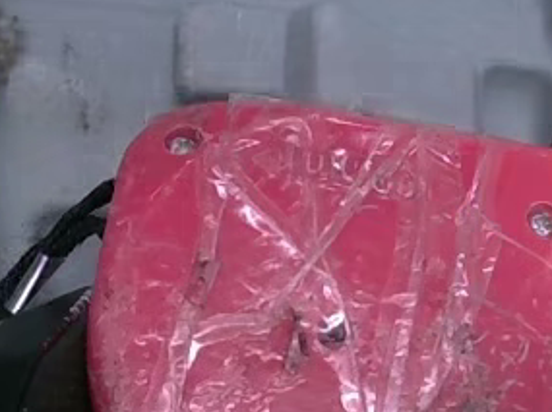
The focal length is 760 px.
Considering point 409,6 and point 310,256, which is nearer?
point 310,256

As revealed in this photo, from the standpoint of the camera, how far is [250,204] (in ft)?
0.29

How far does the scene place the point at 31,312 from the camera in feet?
0.30

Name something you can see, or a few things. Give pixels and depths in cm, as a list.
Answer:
- tape measure (326, 356): 8.3 cm

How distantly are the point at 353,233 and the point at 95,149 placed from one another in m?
0.05

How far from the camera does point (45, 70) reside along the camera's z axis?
12.0 centimetres

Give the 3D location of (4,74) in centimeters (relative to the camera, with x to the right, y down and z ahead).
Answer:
(-4.2, -2.0, 11.8)

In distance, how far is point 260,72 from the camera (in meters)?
0.12

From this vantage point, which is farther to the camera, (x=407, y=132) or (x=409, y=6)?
(x=409, y=6)

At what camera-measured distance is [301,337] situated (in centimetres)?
8.4

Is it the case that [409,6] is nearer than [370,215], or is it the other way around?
[370,215]

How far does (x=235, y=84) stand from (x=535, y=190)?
0.05m

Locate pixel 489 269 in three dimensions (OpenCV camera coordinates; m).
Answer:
(0.025, 0.008, 0.090)

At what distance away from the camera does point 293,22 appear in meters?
0.12

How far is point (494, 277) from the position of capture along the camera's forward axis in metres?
0.09

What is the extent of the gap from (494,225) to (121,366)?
4.8cm

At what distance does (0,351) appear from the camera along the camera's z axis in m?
0.08
